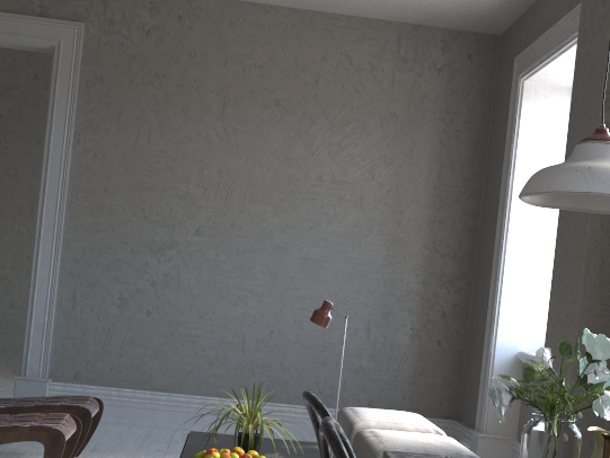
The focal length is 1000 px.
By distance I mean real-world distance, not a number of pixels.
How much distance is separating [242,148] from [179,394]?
1.92 metres

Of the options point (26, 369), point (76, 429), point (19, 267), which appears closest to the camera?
point (76, 429)

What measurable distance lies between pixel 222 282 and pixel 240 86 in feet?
4.90

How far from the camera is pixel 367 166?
7724mm

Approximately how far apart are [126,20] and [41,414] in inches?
138

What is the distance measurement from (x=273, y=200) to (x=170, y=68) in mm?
1252

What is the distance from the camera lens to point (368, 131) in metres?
7.74

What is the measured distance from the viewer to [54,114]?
7.57 meters

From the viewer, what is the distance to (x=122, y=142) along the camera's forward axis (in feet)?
25.0

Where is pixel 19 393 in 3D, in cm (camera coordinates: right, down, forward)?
(-211, 122, 741)

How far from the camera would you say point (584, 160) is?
245cm

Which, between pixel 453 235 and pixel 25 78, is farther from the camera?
pixel 25 78

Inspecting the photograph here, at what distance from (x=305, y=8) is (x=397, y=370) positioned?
2855 mm

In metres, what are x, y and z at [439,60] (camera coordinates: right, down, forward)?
(1.04, -1.30, 7.81)

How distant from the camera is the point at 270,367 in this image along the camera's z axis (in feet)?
24.9

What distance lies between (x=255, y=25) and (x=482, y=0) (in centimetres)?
175

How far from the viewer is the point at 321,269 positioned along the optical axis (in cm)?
766

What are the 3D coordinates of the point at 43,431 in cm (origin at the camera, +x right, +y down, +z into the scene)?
(-126, 97, 479)

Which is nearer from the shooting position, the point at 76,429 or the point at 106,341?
the point at 76,429

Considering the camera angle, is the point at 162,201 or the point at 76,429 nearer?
the point at 76,429

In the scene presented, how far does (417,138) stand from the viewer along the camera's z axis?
25.5ft

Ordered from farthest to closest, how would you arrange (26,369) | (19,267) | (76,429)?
(19,267) > (26,369) > (76,429)

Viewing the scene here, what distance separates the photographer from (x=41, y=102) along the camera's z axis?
9.93 m
